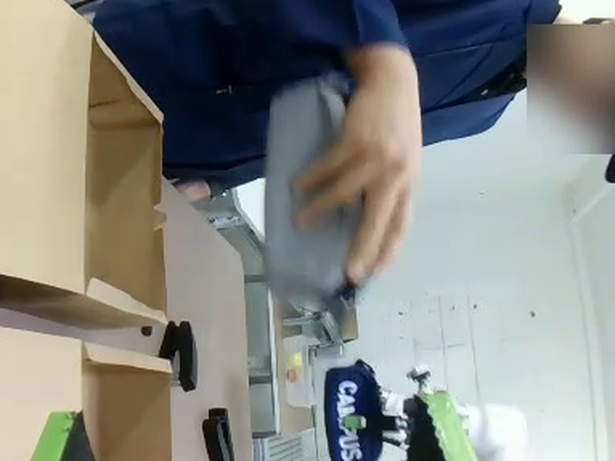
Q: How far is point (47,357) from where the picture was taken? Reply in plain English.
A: In this image, the depth of point (47,357) is roughly 354 millimetres.
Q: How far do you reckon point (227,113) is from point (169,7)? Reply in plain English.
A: The distance of point (227,113) from point (169,7) is about 170 millimetres.
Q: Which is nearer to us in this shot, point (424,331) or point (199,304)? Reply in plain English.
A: Between point (424,331) and point (199,304), the one more in the foreground is point (199,304).
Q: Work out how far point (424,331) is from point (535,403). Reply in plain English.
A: In the real scene, point (424,331) and point (535,403) are separated by 846 millimetres, point to point.
